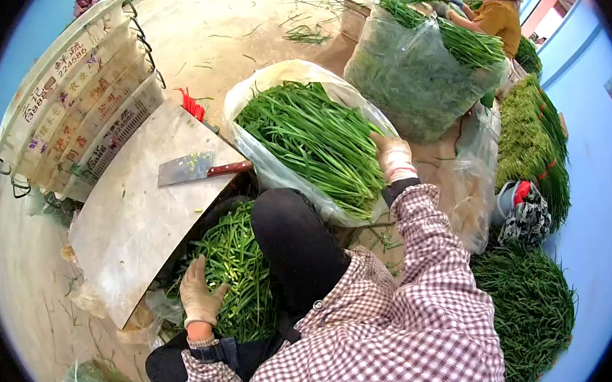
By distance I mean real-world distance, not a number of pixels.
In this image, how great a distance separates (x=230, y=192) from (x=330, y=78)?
0.497m

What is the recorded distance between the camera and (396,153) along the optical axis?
1.528 feet

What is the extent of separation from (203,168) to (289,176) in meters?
0.235

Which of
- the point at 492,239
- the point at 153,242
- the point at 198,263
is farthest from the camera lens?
the point at 492,239

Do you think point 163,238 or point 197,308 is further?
point 163,238

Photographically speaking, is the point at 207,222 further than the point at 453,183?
No

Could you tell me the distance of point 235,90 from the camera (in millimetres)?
567

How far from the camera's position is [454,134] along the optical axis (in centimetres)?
110.0

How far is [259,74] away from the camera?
59.4 cm

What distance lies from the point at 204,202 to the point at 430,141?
3.778 feet

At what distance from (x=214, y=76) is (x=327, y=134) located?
856mm

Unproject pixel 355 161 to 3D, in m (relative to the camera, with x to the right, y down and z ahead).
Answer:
(0.138, -0.083, 0.608)

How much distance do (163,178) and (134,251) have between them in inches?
9.23

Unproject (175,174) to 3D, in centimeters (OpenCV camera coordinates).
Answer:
(-36.2, -4.6, 53.3)

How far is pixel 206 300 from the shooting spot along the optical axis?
364 mm

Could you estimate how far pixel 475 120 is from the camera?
3.940 feet

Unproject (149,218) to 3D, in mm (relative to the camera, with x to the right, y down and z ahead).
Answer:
(-442, 76, 501)

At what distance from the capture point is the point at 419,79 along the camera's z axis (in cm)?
71.1

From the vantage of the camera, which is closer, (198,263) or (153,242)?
(198,263)

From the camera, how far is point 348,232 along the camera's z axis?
2.775 feet

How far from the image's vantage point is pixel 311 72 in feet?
2.217

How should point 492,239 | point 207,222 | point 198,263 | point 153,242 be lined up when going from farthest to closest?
point 492,239 → point 207,222 → point 153,242 → point 198,263

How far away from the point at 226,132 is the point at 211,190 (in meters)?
0.169
